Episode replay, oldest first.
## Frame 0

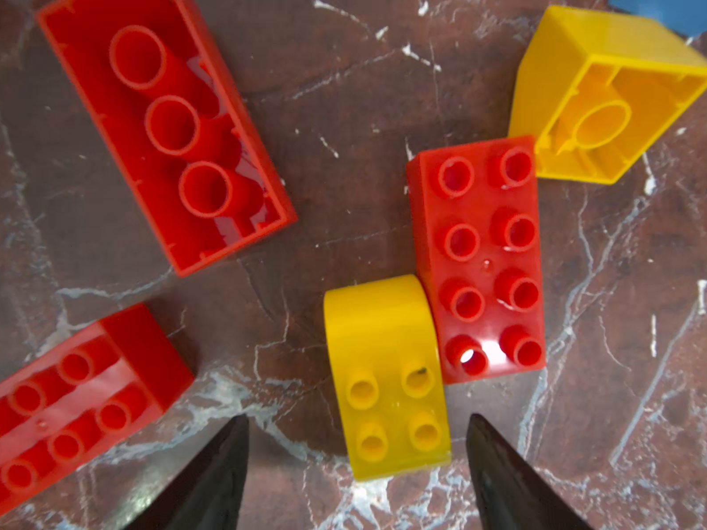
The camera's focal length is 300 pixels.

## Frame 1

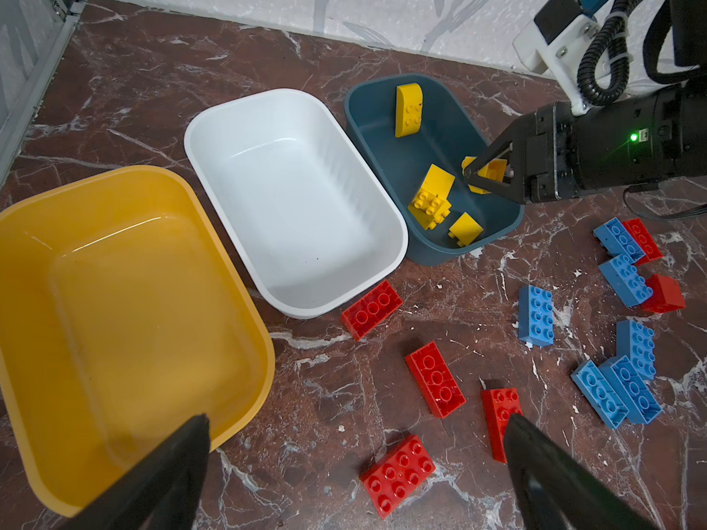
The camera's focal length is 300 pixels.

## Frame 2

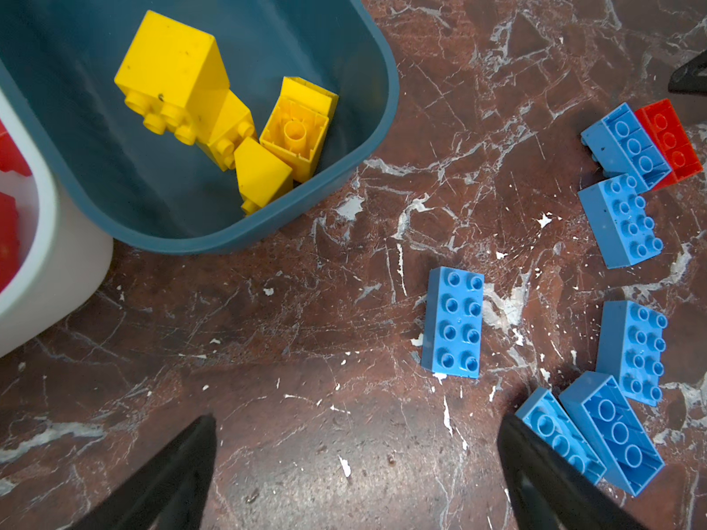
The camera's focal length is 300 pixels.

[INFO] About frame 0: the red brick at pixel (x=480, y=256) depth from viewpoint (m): 0.084
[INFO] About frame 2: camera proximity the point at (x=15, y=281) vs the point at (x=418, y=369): point at (x=15, y=281)
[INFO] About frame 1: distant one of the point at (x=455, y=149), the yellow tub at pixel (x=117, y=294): point at (x=455, y=149)
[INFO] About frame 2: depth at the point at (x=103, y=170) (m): 0.153
